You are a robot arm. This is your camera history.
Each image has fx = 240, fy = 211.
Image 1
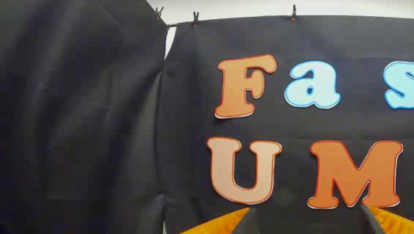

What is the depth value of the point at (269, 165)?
The camera's distance to the point at (269, 165) comes out to 846 millimeters.
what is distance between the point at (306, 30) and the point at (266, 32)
The direct distance between the point at (306, 30) and the point at (266, 32) works out to 187 millimeters.
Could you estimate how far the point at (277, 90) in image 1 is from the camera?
Along the camera's viewing axis, the point at (277, 90) in image 1 is 891 millimeters out.
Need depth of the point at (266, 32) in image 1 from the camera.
From the lens, the point at (266, 32) in image 1 is about 999 millimeters away.
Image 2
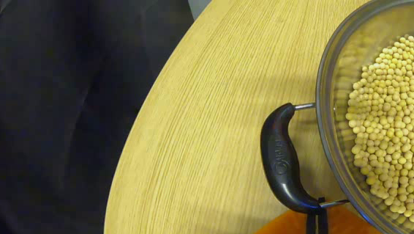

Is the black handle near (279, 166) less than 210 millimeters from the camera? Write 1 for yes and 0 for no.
1
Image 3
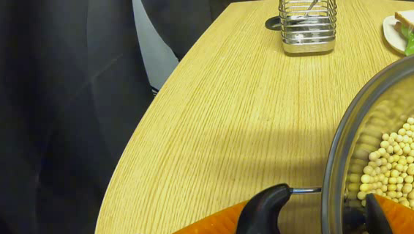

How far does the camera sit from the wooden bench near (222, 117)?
The depth of the wooden bench near (222, 117) is 244 millimeters.
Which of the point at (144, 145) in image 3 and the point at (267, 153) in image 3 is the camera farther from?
Of the point at (144, 145) in image 3 and the point at (267, 153) in image 3, the more remote from the camera is the point at (144, 145) in image 3.
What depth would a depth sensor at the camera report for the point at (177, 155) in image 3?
The camera sees the point at (177, 155) in image 3 at a depth of 229 millimeters.
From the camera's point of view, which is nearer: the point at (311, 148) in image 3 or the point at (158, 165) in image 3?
Looking at the point at (311, 148) in image 3 and the point at (158, 165) in image 3, what sits nearer the lens is the point at (311, 148) in image 3.
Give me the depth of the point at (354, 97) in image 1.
The point at (354, 97) in image 1 has a depth from the camera of 731 millimeters.
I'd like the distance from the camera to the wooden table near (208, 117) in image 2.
The z-distance from the camera to the wooden table near (208, 117) in image 2 is 249 millimeters.
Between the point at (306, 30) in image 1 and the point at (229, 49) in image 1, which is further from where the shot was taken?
Depth comparison of the point at (229, 49) in image 1 and the point at (306, 30) in image 1: the farther is the point at (229, 49) in image 1.
